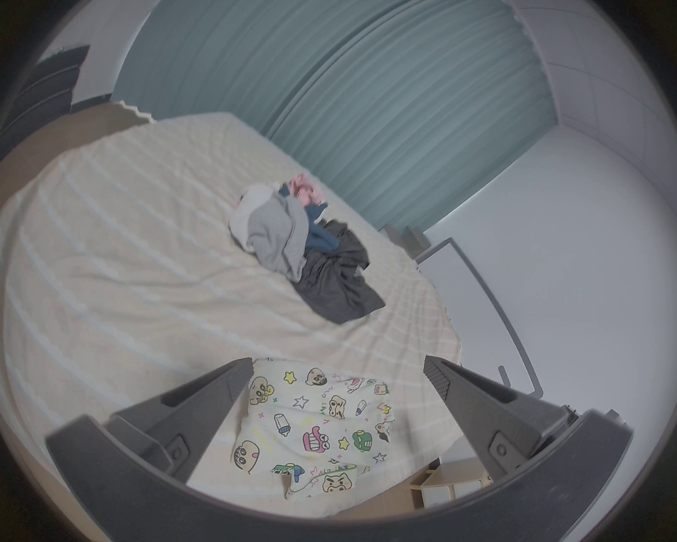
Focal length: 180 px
[request] The point at 268,251 is how far from the camera?
1: 14.8 cm 2: 40.4 cm 3: 66.9 cm 4: 24.4 cm
[reply] 2
[request] Measured from the camera, is the point at 473,172 farther than the point at 223,124?
1: Yes 2: No
[reply] 1
[request] Range to the point at 334,335?
1: 45.1 cm 2: 63.2 cm
[reply] 1
